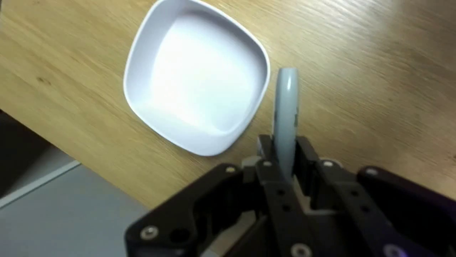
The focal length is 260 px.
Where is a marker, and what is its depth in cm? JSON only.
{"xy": [286, 103], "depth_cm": 15.0}
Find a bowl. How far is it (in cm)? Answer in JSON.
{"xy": [199, 78], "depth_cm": 38.5}
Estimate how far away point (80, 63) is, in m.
0.430
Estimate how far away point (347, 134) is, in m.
0.354
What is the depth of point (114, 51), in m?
0.408
